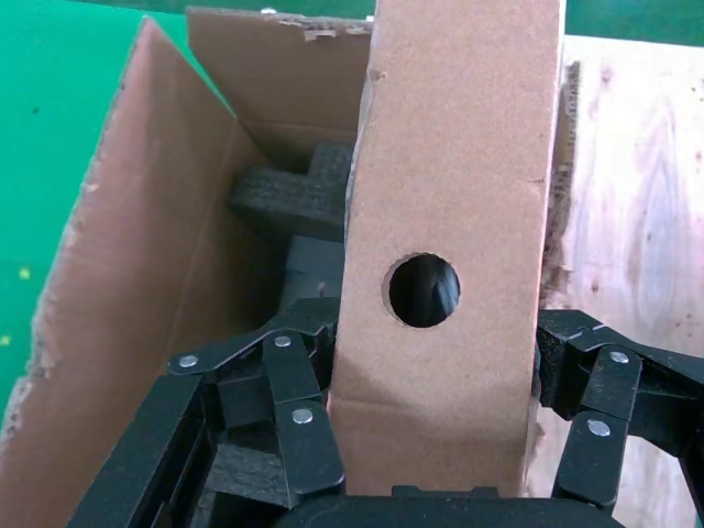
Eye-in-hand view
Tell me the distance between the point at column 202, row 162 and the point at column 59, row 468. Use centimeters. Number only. 25.6
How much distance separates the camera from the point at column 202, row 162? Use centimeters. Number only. 43.5
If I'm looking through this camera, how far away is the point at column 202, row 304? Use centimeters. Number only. 47.1
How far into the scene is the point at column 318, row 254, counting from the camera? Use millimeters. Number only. 517
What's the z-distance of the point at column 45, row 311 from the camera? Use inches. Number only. 12.3
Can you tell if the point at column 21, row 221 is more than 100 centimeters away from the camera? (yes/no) no
